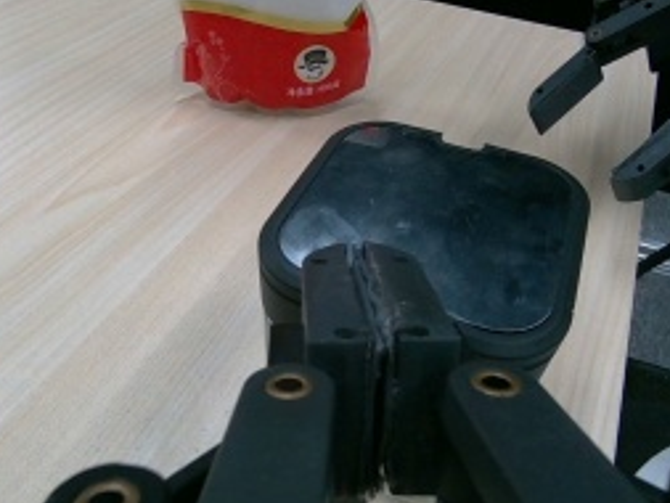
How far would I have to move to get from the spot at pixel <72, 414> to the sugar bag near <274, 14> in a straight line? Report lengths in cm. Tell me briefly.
Close to 21 centimeters.
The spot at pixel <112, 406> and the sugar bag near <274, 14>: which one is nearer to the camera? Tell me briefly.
Closer: the spot at pixel <112, 406>
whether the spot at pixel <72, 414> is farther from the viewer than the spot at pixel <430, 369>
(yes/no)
yes
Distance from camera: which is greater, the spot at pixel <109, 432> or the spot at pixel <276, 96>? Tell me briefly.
The spot at pixel <276, 96> is more distant.
